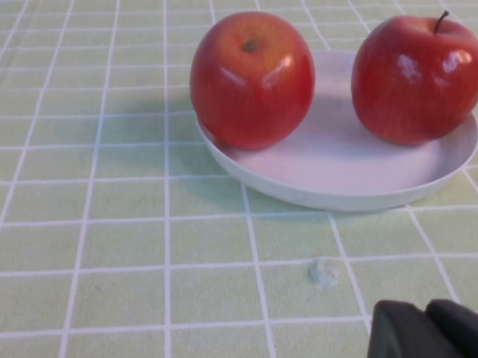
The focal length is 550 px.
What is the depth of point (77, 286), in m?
0.284
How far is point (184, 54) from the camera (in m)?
0.486
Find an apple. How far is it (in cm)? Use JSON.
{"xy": [252, 67], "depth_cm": 31.7}
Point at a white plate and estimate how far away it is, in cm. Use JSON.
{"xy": [331, 165], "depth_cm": 35.6}
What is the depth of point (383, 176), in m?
0.347
